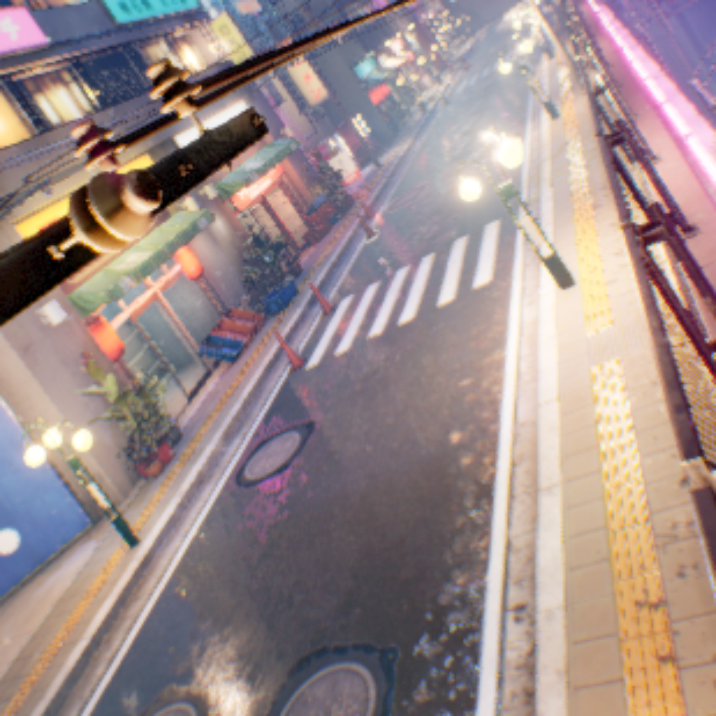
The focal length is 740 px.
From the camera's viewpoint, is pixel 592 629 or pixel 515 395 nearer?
pixel 592 629

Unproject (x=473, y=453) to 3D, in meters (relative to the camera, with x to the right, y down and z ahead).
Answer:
(1.24, 0.97, 8.92)

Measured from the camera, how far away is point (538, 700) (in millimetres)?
5613

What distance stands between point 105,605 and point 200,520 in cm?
177

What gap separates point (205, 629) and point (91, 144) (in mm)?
8192

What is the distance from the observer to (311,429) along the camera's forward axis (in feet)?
39.8

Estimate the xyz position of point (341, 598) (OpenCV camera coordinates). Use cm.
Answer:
(-23, 232, 813)

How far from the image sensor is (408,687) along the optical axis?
668 centimetres

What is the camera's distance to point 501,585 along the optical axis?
7.01 metres

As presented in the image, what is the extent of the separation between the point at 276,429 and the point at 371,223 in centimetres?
1132

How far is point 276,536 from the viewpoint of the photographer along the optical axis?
995 cm

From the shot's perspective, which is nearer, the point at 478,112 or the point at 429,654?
the point at 429,654

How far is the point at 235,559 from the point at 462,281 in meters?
6.44

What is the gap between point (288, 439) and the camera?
12.4 metres

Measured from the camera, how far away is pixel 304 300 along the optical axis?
18.6 metres

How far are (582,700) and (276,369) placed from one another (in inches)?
432

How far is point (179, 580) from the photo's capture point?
34.4 ft

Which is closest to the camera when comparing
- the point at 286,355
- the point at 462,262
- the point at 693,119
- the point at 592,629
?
the point at 592,629

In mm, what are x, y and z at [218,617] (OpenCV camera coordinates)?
(-1660, 2877, 9164)

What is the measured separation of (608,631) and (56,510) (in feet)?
33.3

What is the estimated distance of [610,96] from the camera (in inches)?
359

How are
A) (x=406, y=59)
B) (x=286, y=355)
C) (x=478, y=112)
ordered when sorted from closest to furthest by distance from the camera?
(x=286, y=355), (x=478, y=112), (x=406, y=59)

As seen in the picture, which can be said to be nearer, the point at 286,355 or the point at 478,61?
the point at 286,355
